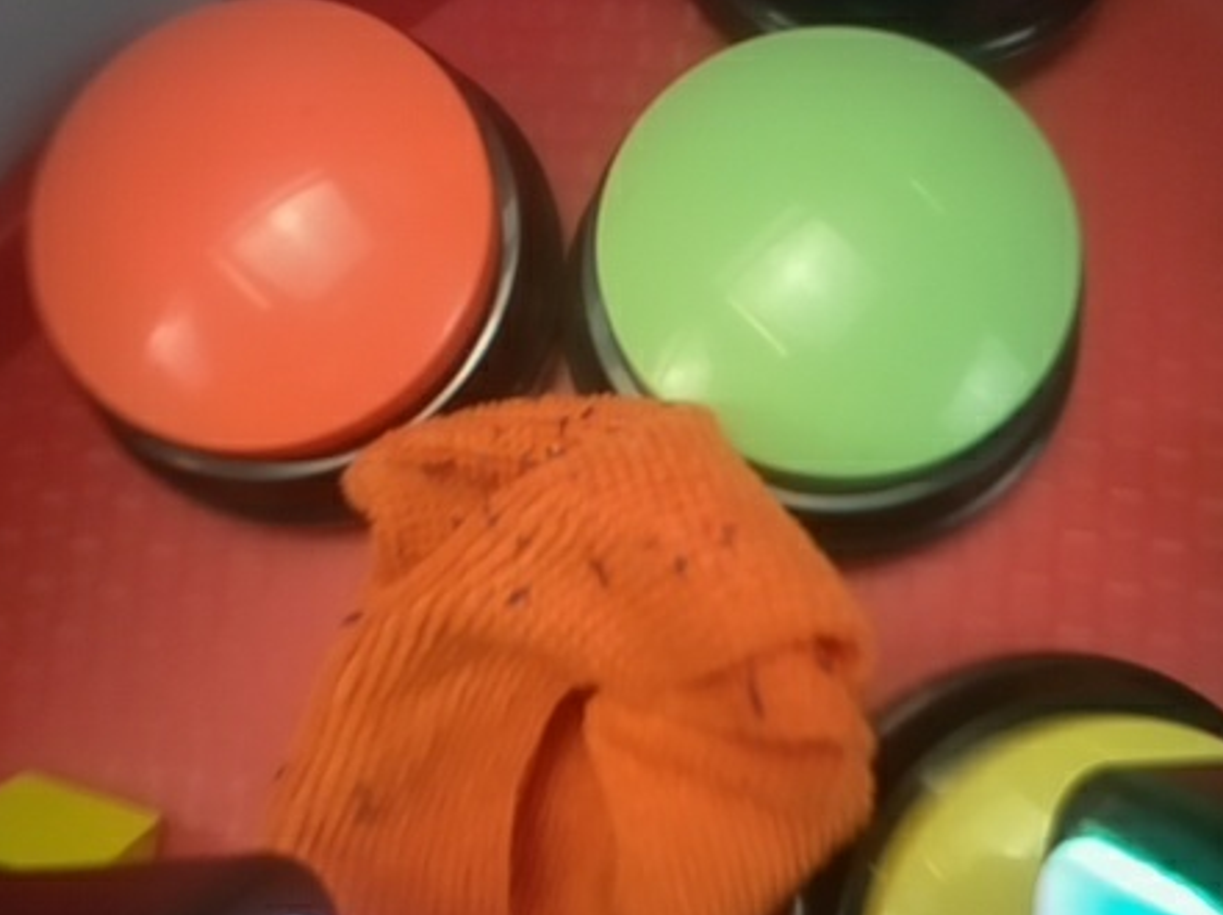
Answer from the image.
How wide is the orange button at pixel (264, 195) where the fingers would close on it?
Close to 0.075 metres.

